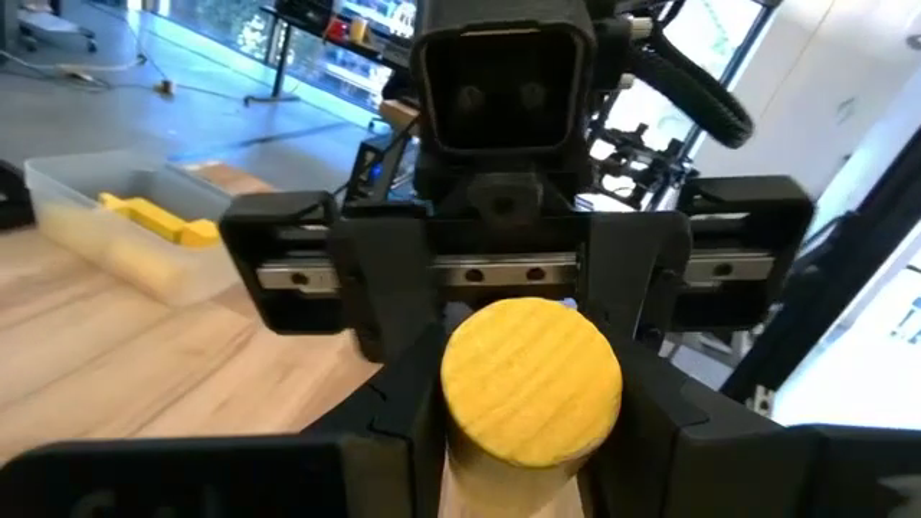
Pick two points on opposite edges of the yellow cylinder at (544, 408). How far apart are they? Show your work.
True size ≈ 2.8 cm
Edges: (447, 407), (620, 410)
Apparent size = sqrt((620 - 447)^2 + (410 - 407)^2) = 173 px
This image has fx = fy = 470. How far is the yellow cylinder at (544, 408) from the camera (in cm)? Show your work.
Depth = focal length * true size / apparent size = 470 * 2.8 / 173 = 7.6 cm
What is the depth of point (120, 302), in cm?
39.8
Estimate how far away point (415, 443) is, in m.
0.066
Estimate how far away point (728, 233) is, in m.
0.147
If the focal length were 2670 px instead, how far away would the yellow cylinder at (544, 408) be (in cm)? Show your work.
Depth = focal length * true size / apparent size = 2670 * 2.8 / 173 = 43.2 cm
